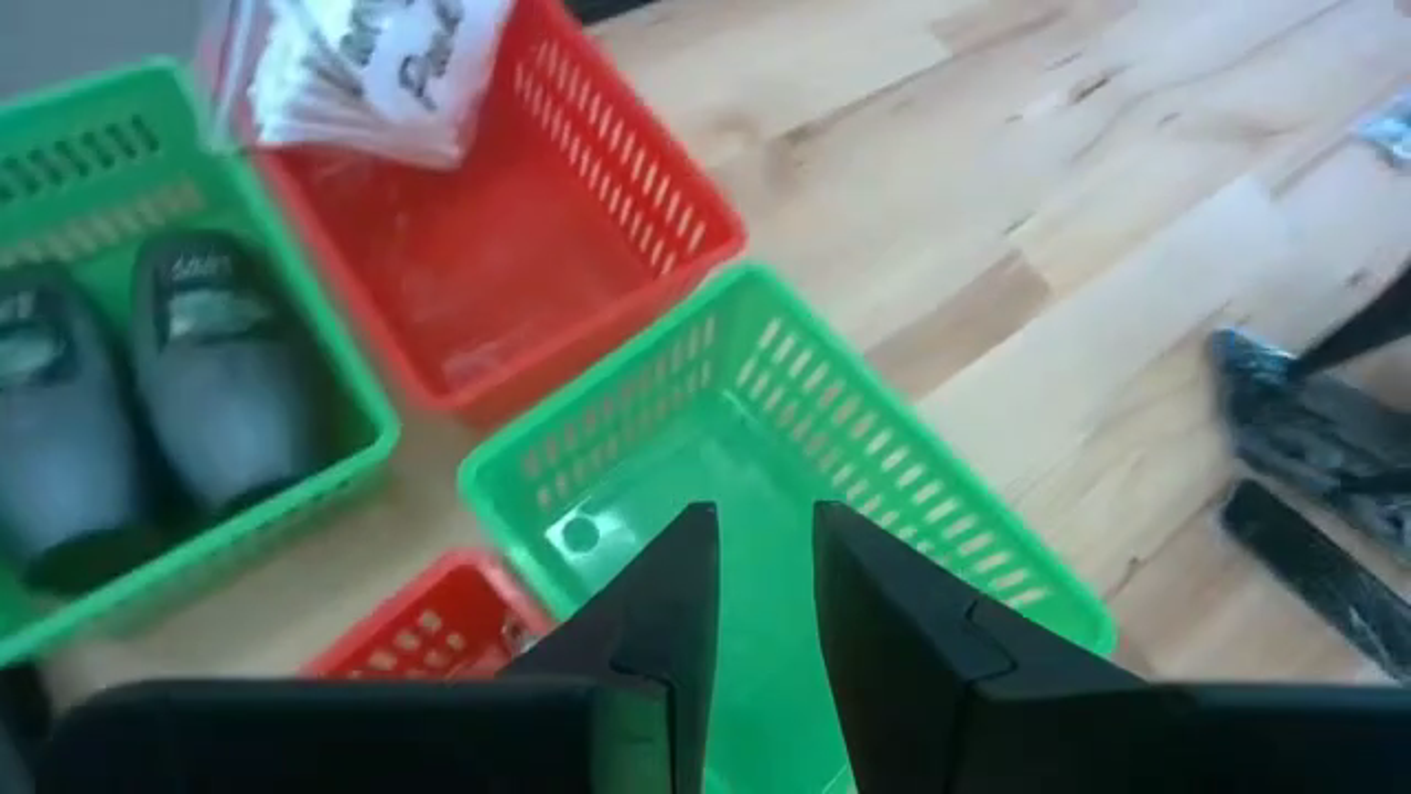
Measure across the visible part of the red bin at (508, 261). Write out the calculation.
Real size ≈ 11.4 cm
Edge pixels: (348, 310), (647, 111)
Size in the image = √((647 − 348)² + (310 − 111)²) = 359 px
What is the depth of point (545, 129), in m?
0.290
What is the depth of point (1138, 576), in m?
0.267
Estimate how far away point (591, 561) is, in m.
0.236
